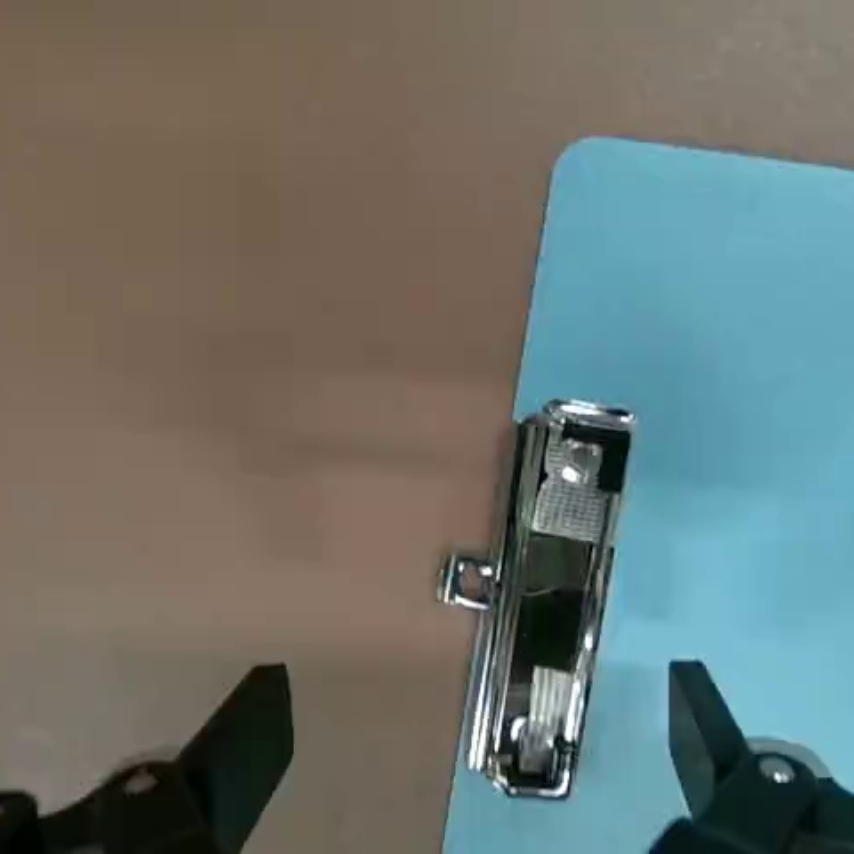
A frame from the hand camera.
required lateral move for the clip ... right
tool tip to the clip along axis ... 0.01 m
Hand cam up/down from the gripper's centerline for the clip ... up
